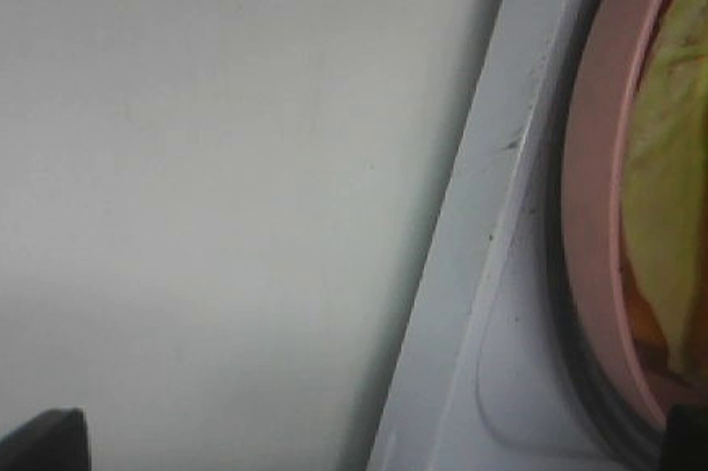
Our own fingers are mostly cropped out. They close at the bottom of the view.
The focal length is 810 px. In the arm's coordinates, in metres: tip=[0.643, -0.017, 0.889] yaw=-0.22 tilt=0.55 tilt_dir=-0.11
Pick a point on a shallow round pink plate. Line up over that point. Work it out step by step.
Shallow round pink plate: pixel (620, 38)
Going straight down, the gripper lands at: (112, 236)
Offset right in the picture ≈ 0.125 m
Offset up in the picture ≈ 0.056 m
Picture right, in the arm's axes = (cos(yaw), sin(yaw)) = (cos(-0.22), sin(-0.22)) = (0.976, -0.218)
Picture up, in the arm's axes = (-sin(yaw), cos(yaw)) = (0.218, 0.976)
Move = offset right × picture right + offset up × picture up = 0.125 × (0.976, -0.218) + 0.056 × (0.218, 0.976) = (0.134, 0.027) m
Goal = tip + move = (0.643, -0.017) + (0.134, 0.027) = (0.777, 0.010) m
Distance to move = √(0.134² + 0.027²) = 0.137 m
Lined up before the move (within 0.02 m)? 0.137 ≥ 0.02, so no
